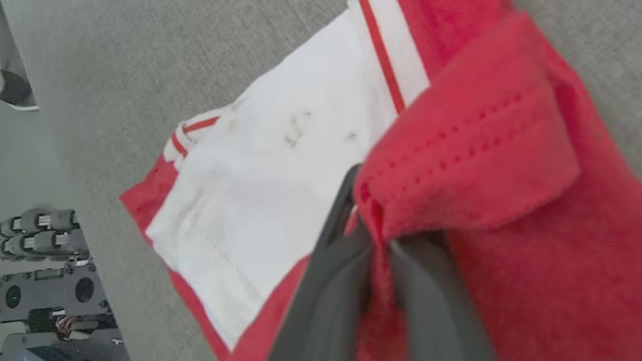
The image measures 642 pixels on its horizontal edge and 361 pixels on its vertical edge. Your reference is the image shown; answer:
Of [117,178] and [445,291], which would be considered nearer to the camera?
[445,291]

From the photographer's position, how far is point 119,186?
0.245m

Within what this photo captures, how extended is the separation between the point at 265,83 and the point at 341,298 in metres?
0.114

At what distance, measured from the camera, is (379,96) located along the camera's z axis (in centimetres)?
15.4

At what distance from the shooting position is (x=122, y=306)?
24.5cm

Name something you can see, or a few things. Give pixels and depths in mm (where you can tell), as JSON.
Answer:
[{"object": "garment", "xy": [472, 147]}, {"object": "white sleeve", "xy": [277, 174], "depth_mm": 167}]

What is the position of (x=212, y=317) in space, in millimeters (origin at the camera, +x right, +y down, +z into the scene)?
(-42, 53, 185)

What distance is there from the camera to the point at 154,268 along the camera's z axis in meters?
0.226

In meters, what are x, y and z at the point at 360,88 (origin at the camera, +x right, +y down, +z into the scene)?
(0.014, -0.032, 0.157)

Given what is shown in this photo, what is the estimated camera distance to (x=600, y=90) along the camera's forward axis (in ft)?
0.469

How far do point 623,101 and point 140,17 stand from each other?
0.777 feet

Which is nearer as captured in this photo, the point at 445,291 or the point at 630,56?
the point at 445,291

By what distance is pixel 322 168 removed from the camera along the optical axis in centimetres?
15.9

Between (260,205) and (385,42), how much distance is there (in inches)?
2.94

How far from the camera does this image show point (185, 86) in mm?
229

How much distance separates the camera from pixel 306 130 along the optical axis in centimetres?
16.2

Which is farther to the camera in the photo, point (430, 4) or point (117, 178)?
point (117, 178)

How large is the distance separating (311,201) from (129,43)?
16.0cm
